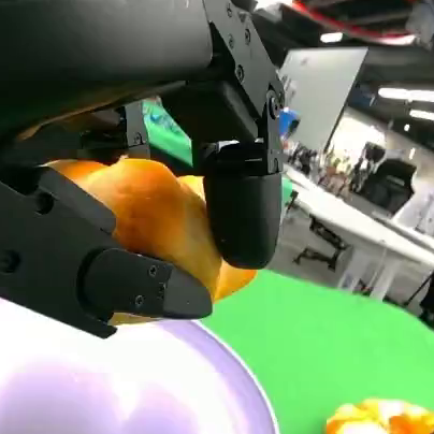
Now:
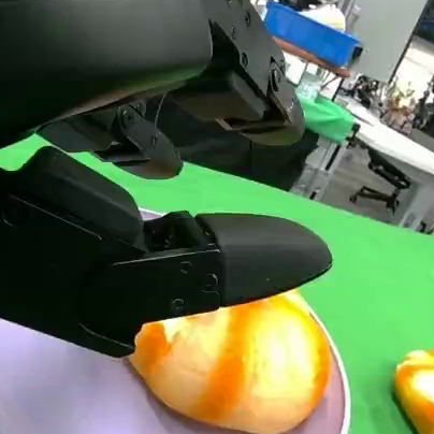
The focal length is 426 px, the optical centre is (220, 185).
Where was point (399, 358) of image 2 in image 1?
[331, 412]
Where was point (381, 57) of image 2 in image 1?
[316, 128]
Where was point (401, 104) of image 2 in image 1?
[338, 170]
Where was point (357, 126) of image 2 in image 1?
[295, 192]
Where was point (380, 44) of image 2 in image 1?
[315, 117]
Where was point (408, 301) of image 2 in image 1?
[341, 359]
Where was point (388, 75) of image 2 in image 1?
[323, 145]
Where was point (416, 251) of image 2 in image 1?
[349, 312]
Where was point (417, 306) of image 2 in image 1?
[349, 364]
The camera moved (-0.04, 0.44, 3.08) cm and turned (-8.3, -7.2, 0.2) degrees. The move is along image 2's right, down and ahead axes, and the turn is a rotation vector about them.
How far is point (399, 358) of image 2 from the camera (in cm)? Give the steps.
Same point in image 1: (331, 412)
Lens distortion: too large to triangulate
Depth ≈ 29.3 cm
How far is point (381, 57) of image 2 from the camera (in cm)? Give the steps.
Same point in image 1: (316, 128)
Lens distortion: small
Corrected for the turn = (316, 128) rotated by (8.3, 7.2, -0.2) degrees = (378, 59)
Parallax in x = 378 − 381 = -3 px, too small to triangulate
Depth ≈ 127.7 cm
